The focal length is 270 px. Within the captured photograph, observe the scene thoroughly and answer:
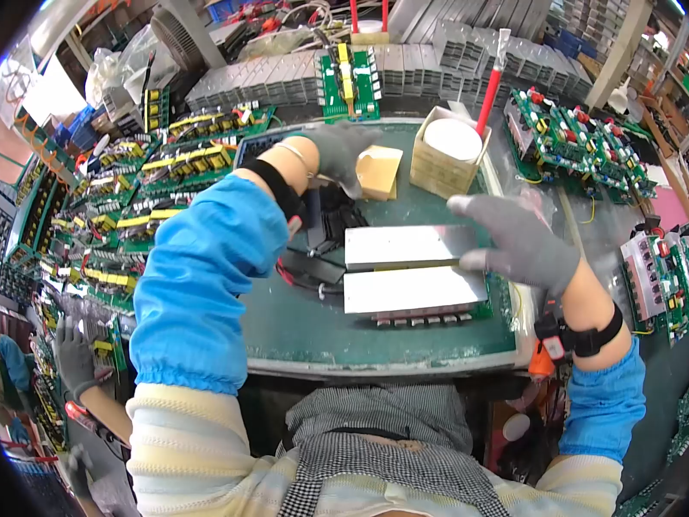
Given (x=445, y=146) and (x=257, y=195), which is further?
(x=445, y=146)

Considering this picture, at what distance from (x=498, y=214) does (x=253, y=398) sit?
1.135m

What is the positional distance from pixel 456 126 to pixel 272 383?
1.178 m

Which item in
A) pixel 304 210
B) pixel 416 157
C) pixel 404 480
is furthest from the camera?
pixel 304 210

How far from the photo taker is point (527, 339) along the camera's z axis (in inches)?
12.76

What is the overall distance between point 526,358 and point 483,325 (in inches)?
3.75

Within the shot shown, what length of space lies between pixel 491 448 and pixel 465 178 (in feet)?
2.649

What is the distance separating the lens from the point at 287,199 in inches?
10.58

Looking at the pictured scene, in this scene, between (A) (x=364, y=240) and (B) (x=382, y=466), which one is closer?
(B) (x=382, y=466)

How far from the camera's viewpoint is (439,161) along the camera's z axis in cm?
36.8

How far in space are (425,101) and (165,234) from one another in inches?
24.19

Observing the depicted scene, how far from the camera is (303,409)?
47.7cm

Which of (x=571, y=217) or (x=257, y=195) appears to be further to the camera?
(x=571, y=217)

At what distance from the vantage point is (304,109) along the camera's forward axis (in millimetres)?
573

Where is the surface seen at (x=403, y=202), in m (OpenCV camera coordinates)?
(0.103, -0.098, 0.446)

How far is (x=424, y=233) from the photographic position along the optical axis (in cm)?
32.7

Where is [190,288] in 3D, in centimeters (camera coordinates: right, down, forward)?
(-11.6, 2.2, 17.5)

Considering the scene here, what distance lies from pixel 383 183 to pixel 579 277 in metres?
0.328

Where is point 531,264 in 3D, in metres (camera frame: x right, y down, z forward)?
(0.178, 0.006, 0.208)

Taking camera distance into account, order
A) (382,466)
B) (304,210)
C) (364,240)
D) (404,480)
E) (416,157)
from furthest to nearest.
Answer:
(304,210) > (416,157) > (364,240) > (382,466) > (404,480)

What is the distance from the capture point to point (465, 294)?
0.332 metres

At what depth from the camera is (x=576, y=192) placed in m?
0.408

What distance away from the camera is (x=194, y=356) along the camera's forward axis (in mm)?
157
